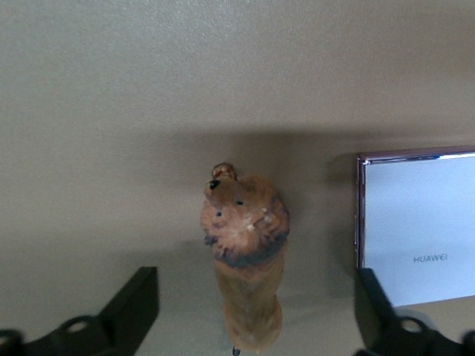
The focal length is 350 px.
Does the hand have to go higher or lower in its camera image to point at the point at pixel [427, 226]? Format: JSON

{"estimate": "up"}

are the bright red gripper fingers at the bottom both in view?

Both are in view, but they're black, not red

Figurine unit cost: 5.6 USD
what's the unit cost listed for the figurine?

5.6 USD

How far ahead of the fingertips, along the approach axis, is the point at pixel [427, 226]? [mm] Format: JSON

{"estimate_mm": 29}

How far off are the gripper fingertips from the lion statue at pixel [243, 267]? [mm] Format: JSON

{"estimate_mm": 13}

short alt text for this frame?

Lion figurine and a HUAWEI-branded item on a plain surface

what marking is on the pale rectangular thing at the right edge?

HUAWEI lettering

